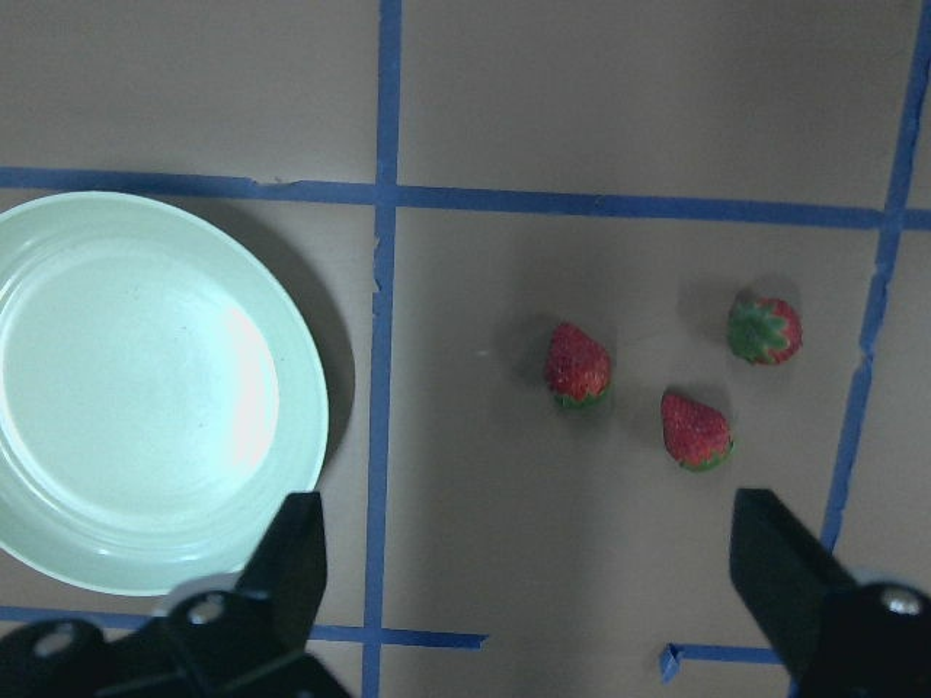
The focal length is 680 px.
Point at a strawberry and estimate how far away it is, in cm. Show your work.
Location: (576, 371)
Edges: (577, 327), (577, 406)
Apparent span = 406 − 327 = 79 px
Real span ≈ 3.7 cm
Distance = focal length × real span ÷ apparent span = 680 × 3.7 ÷ 79 = 31.8 cm
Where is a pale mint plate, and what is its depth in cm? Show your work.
Location: (163, 391)
Edges: (164, 205), (164, 592)
Apparent span = 592 − 205 = 387 px
Real span ≈ 18.9 cm
Distance = focal length × real span ÷ apparent span = 680 × 18.9 ÷ 387 = 33.2 cm
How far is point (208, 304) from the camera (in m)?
0.320
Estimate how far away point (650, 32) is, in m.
0.299
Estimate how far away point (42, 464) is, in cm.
34.1
